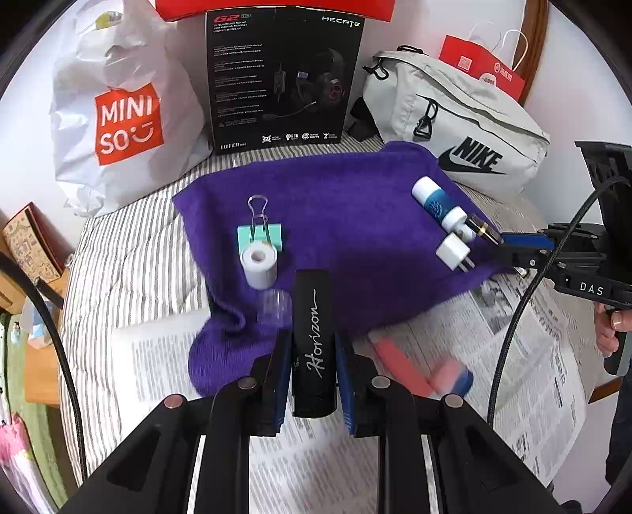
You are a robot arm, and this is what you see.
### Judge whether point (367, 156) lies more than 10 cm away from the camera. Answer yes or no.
Yes

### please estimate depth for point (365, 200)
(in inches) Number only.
11.2

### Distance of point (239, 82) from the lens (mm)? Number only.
235

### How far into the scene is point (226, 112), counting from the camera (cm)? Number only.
26.8

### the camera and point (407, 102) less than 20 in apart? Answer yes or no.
Yes

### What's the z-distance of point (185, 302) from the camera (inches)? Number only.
7.9

